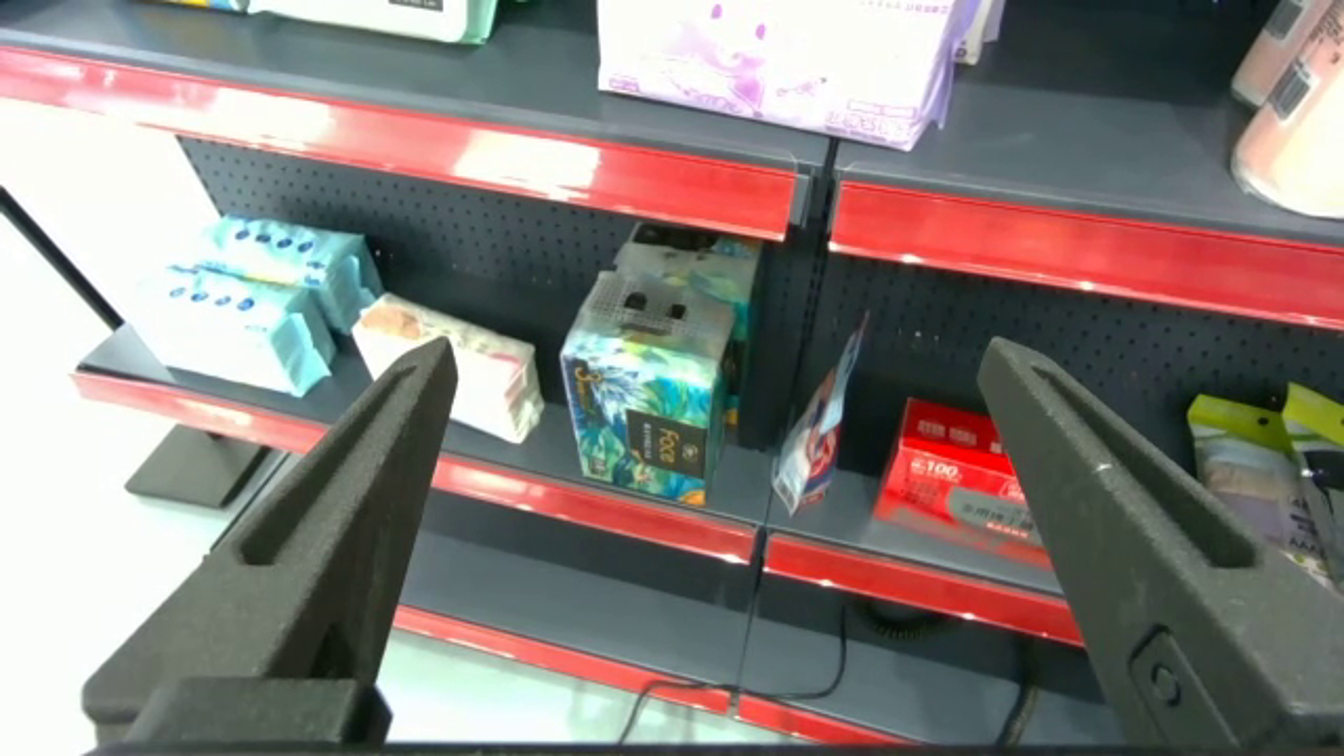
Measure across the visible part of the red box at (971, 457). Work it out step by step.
True size: about 10.4 cm
Edge pixels: (959, 524), (979, 414)
Size in pixels = sqrt((979 - 959)^2 + (524 - 414)^2) = 112 px
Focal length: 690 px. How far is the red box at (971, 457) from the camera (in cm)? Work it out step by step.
Depth = focal length * true size / size in pixels = 690 * 10.4 / 112 = 64.1 cm
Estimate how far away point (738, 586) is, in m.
1.038
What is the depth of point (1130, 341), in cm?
72.2
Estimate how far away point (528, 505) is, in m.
0.710
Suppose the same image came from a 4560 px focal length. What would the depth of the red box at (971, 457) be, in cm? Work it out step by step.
Depth = focal length * true size / size in pixels = 4560 * 10.4 / 112 = 423.4 cm
